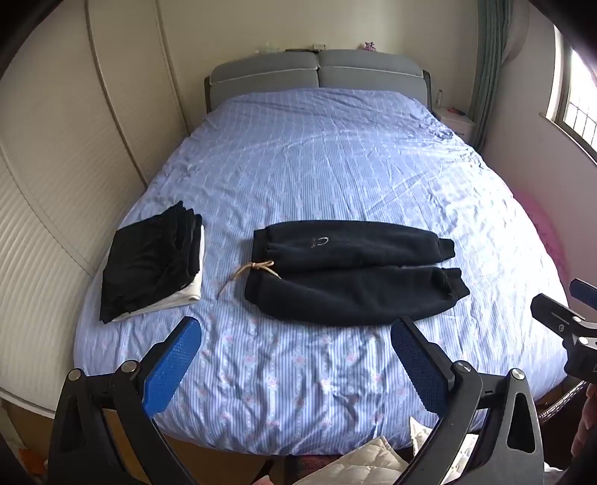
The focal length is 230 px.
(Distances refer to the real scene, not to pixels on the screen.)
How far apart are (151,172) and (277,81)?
1254 millimetres

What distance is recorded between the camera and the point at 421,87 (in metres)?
1.31

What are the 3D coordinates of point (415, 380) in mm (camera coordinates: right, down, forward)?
(54, 57, 82)

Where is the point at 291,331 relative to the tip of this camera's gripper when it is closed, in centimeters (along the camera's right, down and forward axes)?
(-0.9, 12.6, 32.7)

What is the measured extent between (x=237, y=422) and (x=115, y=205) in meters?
1.56

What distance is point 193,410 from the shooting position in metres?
0.36

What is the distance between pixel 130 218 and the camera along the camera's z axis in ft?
2.50

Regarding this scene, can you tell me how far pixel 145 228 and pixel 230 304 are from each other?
333 millimetres

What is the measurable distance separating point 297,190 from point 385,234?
316 millimetres

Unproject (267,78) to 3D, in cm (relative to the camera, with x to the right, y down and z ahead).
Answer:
(-22.4, -137.8, 139.2)

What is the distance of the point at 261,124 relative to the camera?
1.11m

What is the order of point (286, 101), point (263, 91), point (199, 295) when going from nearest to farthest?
point (199, 295) < point (286, 101) < point (263, 91)

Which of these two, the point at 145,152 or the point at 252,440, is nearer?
the point at 252,440

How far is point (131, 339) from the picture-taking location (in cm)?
46.0

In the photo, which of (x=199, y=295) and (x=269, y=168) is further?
(x=269, y=168)

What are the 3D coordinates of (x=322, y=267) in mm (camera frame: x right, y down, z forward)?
(58, 28, 504)

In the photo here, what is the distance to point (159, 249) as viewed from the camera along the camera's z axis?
0.46 meters

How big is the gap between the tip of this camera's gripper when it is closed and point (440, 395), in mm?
90

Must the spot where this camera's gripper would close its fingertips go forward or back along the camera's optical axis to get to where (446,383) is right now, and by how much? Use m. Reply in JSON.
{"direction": "back", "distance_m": 0.073}

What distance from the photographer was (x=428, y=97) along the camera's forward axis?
4.449 ft

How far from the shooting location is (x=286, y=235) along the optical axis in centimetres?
55.6

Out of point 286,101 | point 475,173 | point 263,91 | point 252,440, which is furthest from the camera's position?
point 263,91

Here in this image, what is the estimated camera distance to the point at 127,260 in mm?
479

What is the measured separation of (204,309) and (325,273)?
0.29 meters

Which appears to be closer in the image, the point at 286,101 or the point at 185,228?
the point at 185,228

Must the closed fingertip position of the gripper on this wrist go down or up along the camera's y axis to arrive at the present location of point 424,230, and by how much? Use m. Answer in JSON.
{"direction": "up", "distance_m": 0.099}

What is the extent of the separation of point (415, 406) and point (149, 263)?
649mm
